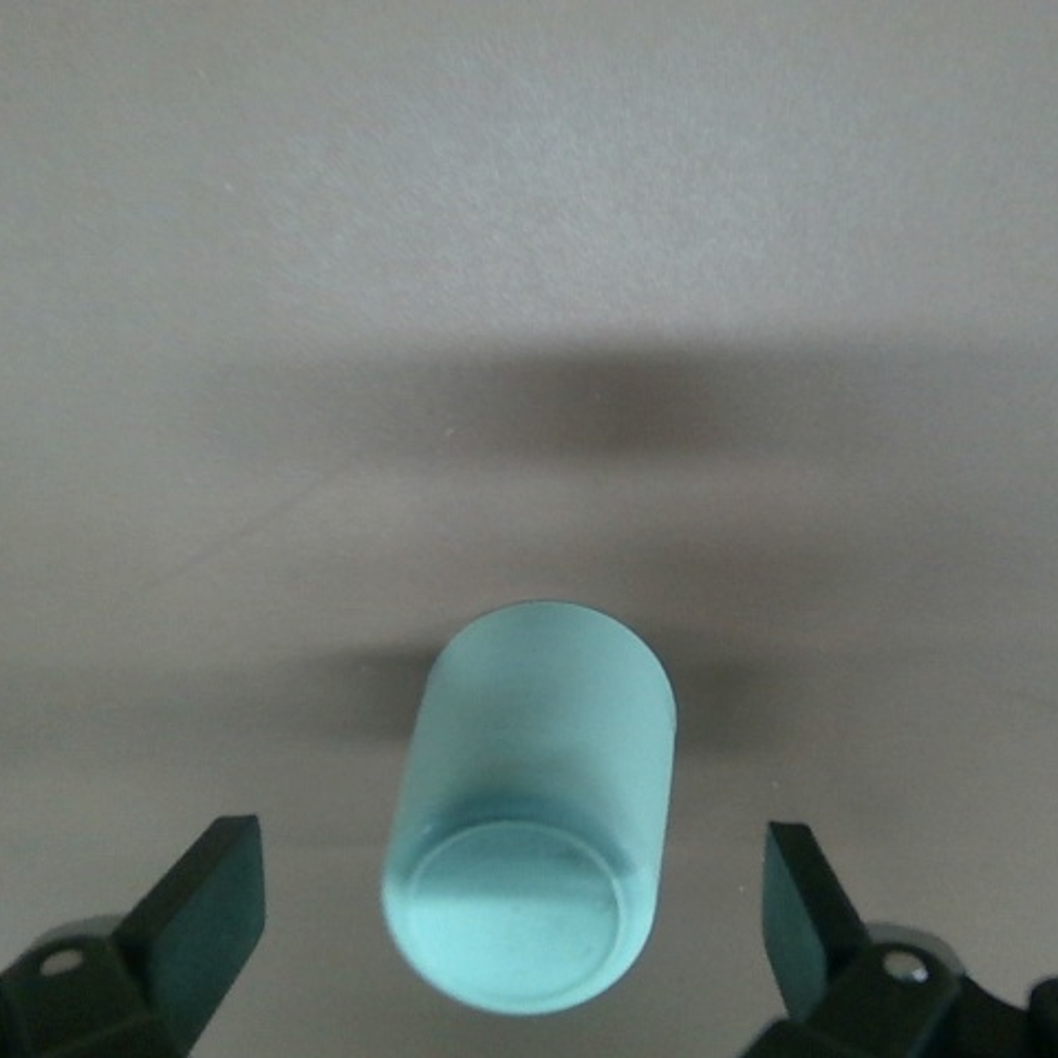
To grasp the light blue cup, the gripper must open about 56 mm.
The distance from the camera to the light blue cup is 161 mm.
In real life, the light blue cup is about 99 mm long.
